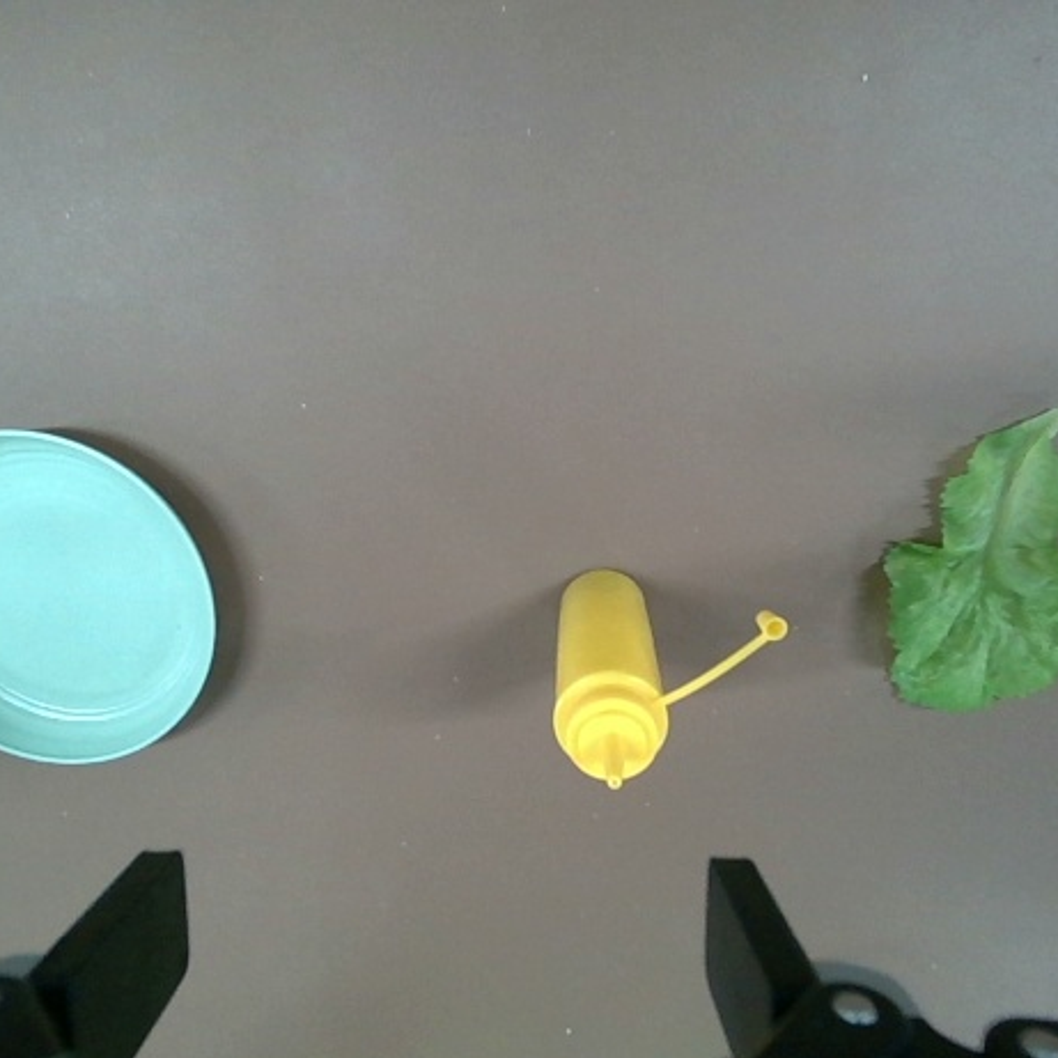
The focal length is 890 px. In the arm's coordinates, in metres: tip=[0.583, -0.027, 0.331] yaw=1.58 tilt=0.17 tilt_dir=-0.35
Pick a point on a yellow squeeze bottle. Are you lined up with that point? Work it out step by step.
Yellow squeeze bottle: pixel (611, 712)
Going straight down, the gripper lands at: (523, 496)
Error right in the picture ≈ 0.039 m
Error up in the picture ≈ -0.056 m
Picture right, in the arm's axes = (cos(yaw), sin(yaw)) = (cos(1.58), sin(1.58)) = (-0.009, 1.000)
Picture up, in the arm's axes = (-sin(yaw), cos(yaw)) = (-1.000, -0.009)
Move = error right * picture right + error up * picture up = 0.039 * (-0.009, 1.000) + (-0.056) * (-1.000, -0.009) = (0.056, 0.040) m
New position = tip + move = (0.583, -0.027) + (0.056, 0.040) = (0.639, 0.013) m
Length of the move = sqrt(0.056^2 + 0.040^2) = 0.069 m
Lined up (within 0.02 m)? 0.069 >= 0.02, so no
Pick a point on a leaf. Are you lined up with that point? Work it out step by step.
Leaf: pixel (990, 607)
Going straight down, the gripper lands at: (523, 496)
Error right in the picture ≈ 0.252 m
Error up in the picture ≈ -0.060 m
Picture right, in the arm's axes = (cos(yaw), sin(yaw)) = (cos(1.58), sin(1.58)) = (-0.009, 1.000)
Picture up, in the arm's axes = (-sin(yaw), cos(yaw)) = (-1.000, -0.009)
Move = error right * picture right + error up * picture up = 0.252 * (-0.009, 1.000) + (-0.060) * (-1.000, -0.009) = (0.058, 0.253) m
New position = tip + move = (0.583, -0.027) + (0.058, 0.253) = (0.641, 0.226) m
Length of the move = sqrt(0.058^2 + 0.253^2) = 0.260 m
Lined up (within 0.02 m)? 0.260 >= 0.02, so no
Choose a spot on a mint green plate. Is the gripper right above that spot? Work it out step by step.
Mint green plate: pixel (35, 584)
Going straight down, the gripper lands at: (523, 496)
Error right in the picture ≈ -0.281 m
Error up in the picture ≈ -0.050 m
Picture right, in the arm's axes = (cos(yaw), sin(yaw)) = (cos(1.58), sin(1.58)) = (-0.009, 1.000)
Picture up, in the arm's axes = (-sin(yaw), cos(yaw)) = (-1.000, -0.009)
Move = error right * picture right + error up * picture up = -0.281 * (-0.009, 1.000) + (-0.050) * (-1.000, -0.009) = (0.053, -0.281) m
New position = tip + move = (0.583, -0.027) + (0.053, -0.281) = (0.636, -0.308) m
Length of the move = sqrt(0.053^2 + (-0.281)^2) = 0.286 m
Lined up (within 0.02 m)? 0.286 >= 0.02, so no
